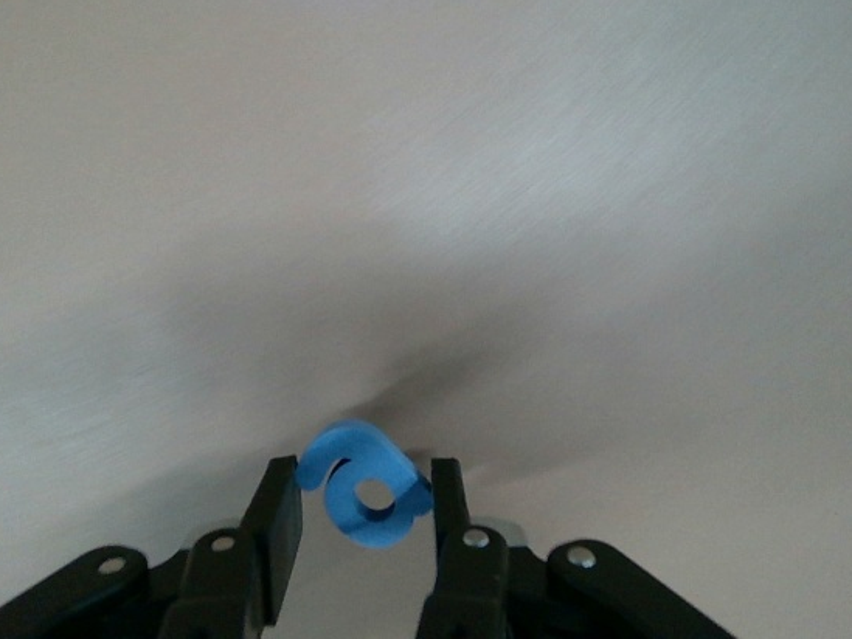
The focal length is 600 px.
width (the blue letter at (360, 483)) ... 3.4cm
